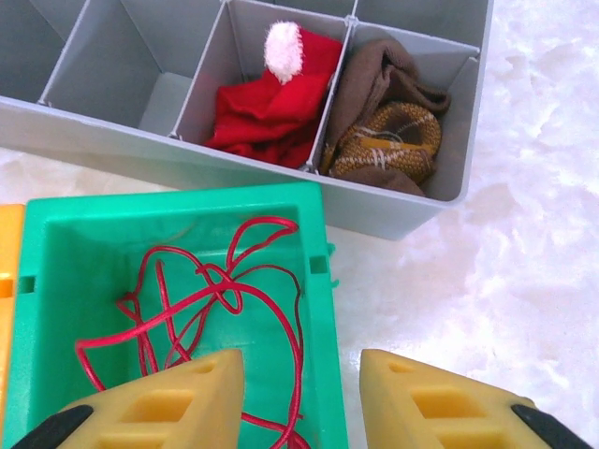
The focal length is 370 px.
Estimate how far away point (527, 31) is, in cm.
26.3
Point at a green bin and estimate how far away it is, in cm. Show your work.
Pixel: (168, 204)
Edges: (15, 315), (333, 315)
Size in the image = 333 - 15 = 318 px
Real size: about 11.9 cm
Depth = focal length * real size / size in the image = 370 * 11.9 / 318 = 13.8 cm
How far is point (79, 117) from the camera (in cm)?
15.5
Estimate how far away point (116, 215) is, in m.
0.148
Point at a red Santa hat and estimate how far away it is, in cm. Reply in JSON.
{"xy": [271, 98], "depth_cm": 18.1}
